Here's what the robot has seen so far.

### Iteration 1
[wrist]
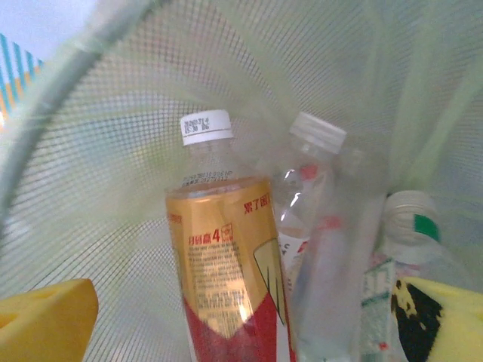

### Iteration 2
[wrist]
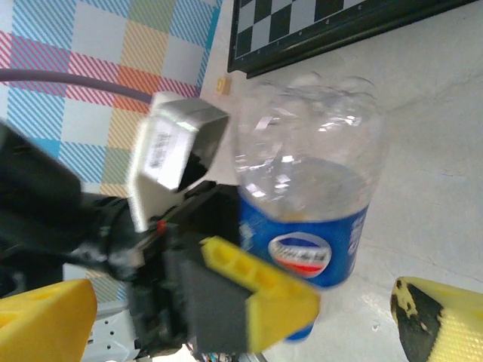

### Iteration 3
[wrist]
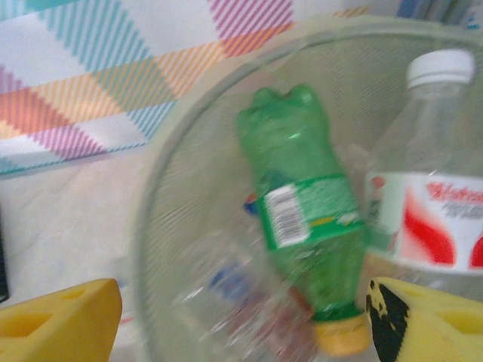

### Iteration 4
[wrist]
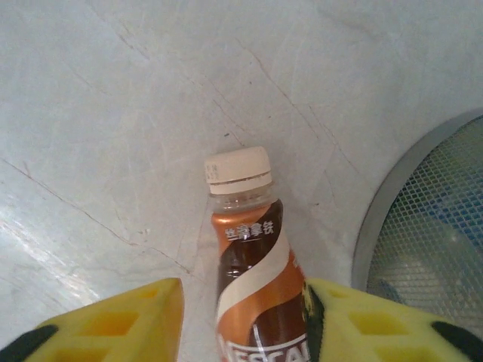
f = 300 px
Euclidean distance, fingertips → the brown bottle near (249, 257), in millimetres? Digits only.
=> 42
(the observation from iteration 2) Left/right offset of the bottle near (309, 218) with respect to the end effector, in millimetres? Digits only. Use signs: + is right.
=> +27
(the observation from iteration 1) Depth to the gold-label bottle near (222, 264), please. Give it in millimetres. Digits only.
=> 153
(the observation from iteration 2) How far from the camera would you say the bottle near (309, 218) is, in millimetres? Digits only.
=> 121
